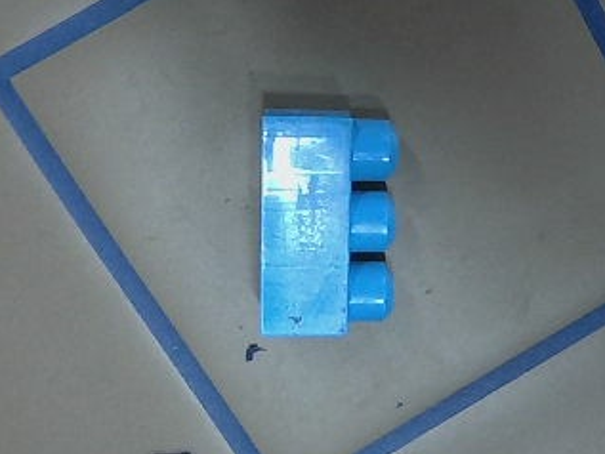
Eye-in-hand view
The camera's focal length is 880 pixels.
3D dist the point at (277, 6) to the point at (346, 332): 14.4 cm
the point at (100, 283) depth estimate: 41.0 cm
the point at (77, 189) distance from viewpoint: 40.1 cm
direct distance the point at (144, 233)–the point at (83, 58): 8.1 cm
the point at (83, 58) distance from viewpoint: 38.7 cm
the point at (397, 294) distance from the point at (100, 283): 13.4 cm
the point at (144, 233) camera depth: 40.5 cm
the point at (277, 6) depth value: 38.2 cm
